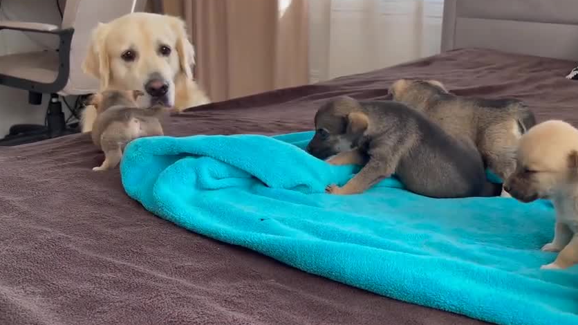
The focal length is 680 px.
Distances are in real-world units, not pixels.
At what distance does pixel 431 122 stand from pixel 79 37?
7.65ft

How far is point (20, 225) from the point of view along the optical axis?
1.14 meters

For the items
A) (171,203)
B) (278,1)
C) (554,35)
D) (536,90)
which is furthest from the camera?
(278,1)

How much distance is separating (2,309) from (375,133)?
814 mm

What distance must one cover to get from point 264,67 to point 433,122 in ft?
9.71

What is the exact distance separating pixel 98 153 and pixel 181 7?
309 centimetres

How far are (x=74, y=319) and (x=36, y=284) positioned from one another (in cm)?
13

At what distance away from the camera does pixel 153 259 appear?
102 cm

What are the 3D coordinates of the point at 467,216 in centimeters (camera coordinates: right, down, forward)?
(32, 10, 122)

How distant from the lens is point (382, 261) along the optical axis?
0.92 meters

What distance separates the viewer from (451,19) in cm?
350

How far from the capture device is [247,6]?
13.8 ft

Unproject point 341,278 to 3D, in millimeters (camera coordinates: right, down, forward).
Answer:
(72, 158, 933)

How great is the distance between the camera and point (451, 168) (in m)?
1.33

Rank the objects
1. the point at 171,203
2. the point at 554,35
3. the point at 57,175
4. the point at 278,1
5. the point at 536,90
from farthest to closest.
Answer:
1. the point at 278,1
2. the point at 554,35
3. the point at 536,90
4. the point at 57,175
5. the point at 171,203

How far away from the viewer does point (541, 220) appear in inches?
47.9

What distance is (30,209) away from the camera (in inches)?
48.2

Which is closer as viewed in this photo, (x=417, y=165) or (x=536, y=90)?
(x=417, y=165)

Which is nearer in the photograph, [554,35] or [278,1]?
[554,35]

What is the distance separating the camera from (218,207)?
116 cm

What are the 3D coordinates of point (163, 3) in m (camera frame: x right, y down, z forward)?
(-0.82, -1.03, 4.44)

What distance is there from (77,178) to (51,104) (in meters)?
2.44
